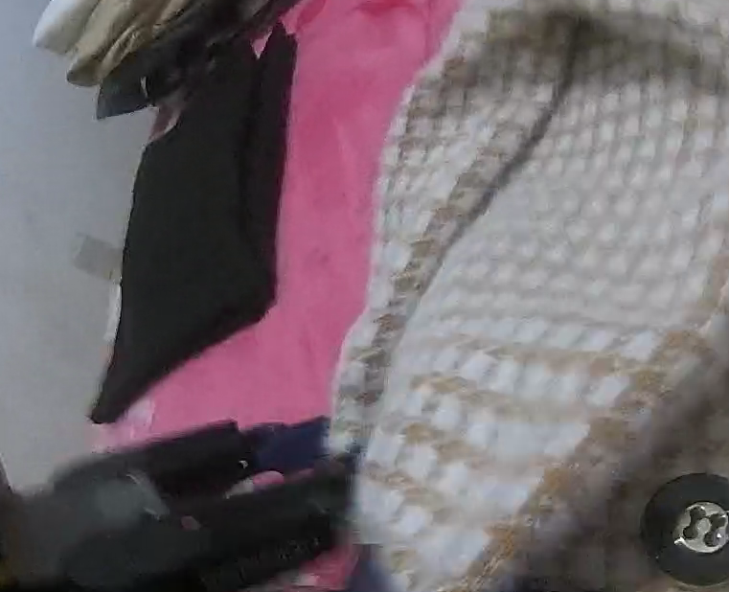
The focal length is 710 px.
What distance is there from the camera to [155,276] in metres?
0.53

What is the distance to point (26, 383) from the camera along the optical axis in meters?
1.23

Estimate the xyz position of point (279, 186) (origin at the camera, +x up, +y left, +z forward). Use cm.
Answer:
(7.2, 5.6, 46.0)

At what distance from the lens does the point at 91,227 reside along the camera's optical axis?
1449mm

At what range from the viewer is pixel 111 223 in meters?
1.49

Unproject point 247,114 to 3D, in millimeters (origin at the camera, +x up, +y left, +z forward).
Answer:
(136, 88, 516)

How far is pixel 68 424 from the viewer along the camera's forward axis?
127.0 cm

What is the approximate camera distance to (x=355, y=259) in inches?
14.11

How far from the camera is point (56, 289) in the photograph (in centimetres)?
134.5

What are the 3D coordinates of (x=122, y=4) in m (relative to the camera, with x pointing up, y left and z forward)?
(0.292, 0.242, 0.633)

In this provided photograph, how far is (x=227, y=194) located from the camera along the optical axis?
0.48 m

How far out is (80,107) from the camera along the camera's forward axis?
1.51 meters
